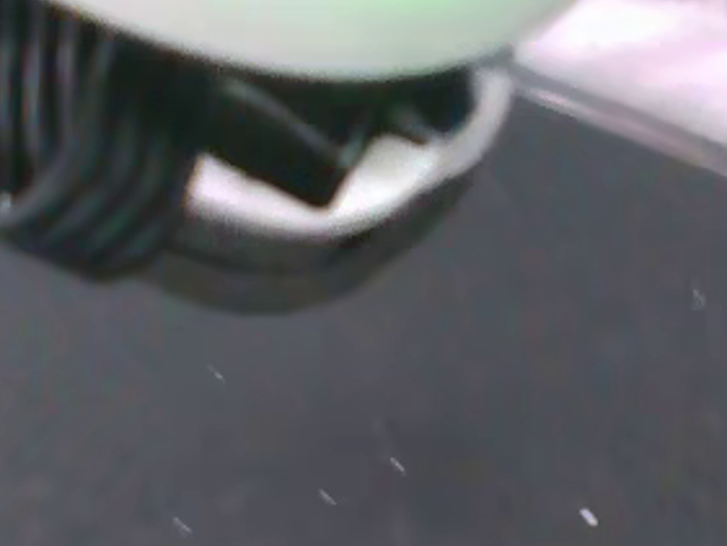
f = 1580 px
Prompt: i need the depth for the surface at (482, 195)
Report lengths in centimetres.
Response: 29.6 centimetres

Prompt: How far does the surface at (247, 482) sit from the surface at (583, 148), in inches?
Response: 4.0 inches

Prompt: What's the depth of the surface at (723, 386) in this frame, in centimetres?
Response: 24.4 centimetres

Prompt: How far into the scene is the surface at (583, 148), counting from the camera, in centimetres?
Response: 30.4 centimetres

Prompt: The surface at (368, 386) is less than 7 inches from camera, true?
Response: no

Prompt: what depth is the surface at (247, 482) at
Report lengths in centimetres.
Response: 24.4 centimetres

